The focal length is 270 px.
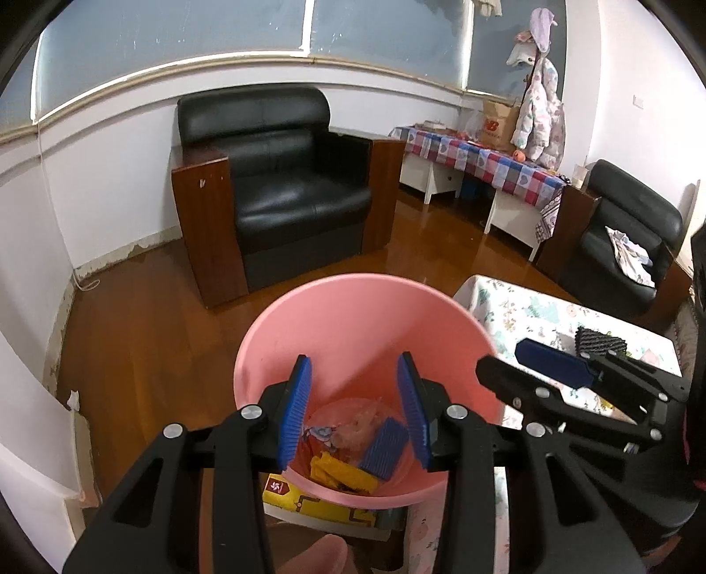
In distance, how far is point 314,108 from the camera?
1.199 m

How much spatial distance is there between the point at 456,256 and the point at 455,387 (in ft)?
4.050

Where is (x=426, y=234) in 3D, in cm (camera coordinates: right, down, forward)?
(42.9, -33.0, 153.8)

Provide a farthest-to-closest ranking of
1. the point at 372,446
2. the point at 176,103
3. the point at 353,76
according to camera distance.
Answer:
the point at 353,76, the point at 176,103, the point at 372,446

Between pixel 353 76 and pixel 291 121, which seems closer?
pixel 291 121

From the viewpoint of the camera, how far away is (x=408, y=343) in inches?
12.52

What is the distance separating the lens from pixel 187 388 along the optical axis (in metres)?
0.686

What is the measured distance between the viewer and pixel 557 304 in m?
0.321

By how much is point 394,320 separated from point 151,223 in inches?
61.35

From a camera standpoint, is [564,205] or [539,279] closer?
[564,205]

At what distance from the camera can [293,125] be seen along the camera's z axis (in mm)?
1182

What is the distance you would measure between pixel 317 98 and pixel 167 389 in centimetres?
151.0

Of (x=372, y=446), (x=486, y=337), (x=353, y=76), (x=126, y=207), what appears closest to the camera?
(x=486, y=337)

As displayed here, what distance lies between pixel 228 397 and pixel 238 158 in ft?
3.263

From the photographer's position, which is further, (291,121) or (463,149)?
(463,149)

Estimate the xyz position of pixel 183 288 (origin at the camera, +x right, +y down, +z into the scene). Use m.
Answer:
(-0.749, -0.012, 1.027)

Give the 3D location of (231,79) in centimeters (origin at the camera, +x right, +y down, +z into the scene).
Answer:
(-62.7, -107.8, 96.7)

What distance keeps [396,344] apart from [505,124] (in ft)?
6.080

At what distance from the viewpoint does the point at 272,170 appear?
1.176 m

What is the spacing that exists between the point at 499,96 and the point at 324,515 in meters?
2.717

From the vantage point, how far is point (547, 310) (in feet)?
1.033

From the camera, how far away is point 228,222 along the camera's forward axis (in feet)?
2.599

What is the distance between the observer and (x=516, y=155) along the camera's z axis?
49.89 inches
